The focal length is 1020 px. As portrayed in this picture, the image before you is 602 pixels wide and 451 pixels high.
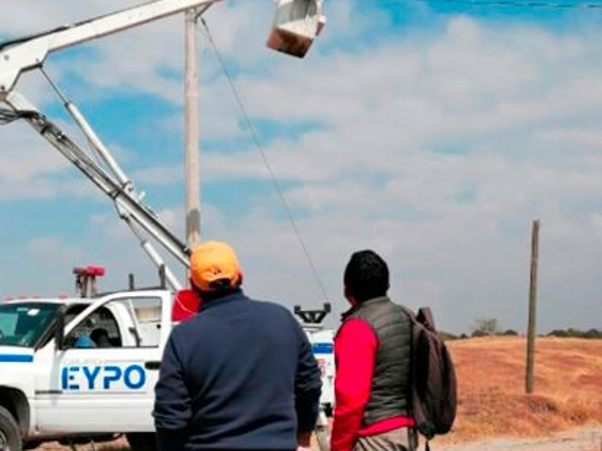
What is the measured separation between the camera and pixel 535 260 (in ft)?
71.6

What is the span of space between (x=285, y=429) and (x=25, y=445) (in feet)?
25.5

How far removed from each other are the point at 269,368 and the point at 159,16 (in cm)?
975

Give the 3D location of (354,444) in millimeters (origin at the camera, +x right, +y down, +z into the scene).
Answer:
(270, 1117, 5243)

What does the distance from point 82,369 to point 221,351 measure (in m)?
7.01

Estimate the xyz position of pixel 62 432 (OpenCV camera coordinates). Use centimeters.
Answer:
(-245, 213, 1042)

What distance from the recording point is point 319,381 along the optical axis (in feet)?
14.2

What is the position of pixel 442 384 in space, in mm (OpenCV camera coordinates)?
(735, 831, 5389)

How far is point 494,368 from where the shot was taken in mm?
23771

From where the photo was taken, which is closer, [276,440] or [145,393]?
[276,440]

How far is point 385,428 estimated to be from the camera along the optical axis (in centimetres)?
523

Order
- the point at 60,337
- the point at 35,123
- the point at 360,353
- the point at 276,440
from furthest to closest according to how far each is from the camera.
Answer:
the point at 35,123 → the point at 60,337 → the point at 360,353 → the point at 276,440

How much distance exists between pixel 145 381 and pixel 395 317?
594 centimetres

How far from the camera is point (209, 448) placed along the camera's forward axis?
12.6 feet

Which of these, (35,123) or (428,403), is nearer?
(428,403)

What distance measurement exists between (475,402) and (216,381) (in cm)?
1542

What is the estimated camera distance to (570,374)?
23.4m

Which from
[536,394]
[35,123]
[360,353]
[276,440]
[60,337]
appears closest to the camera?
[276,440]

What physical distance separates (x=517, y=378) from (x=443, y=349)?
17592 millimetres

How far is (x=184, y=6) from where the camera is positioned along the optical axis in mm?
13113

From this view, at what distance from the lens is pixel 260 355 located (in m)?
3.94

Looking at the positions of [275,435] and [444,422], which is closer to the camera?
[275,435]

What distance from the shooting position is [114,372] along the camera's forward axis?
1062 cm
